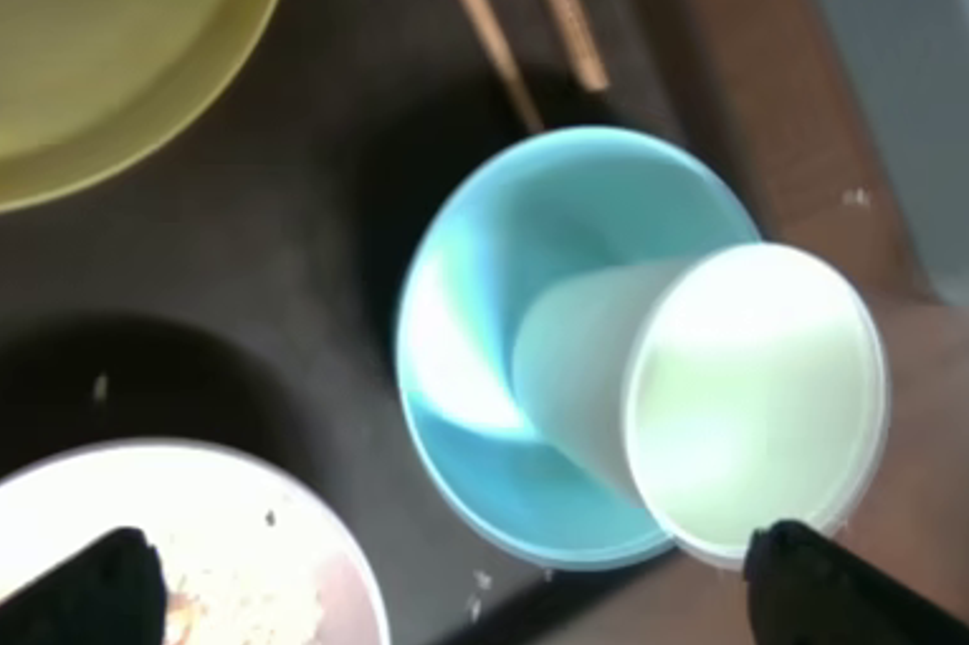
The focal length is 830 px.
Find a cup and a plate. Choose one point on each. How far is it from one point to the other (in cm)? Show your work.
Cup: at (760, 350), depth: about 21.9 cm
Plate: at (102, 24), depth: about 21.9 cm
Difference in the image plane: about 19.6 cm
Depth difference = 21.9 - 21.9 = 0.0 cm
Total distance = sqrt(difference in the image plane^2 + depth difference^2) = sqrt(19.6^2 + 0.0^2) = 19.6 cm
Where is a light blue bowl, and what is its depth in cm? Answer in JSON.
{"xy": [590, 198], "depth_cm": 25.5}
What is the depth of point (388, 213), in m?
0.250
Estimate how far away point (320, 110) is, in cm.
24.3
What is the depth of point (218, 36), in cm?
22.1
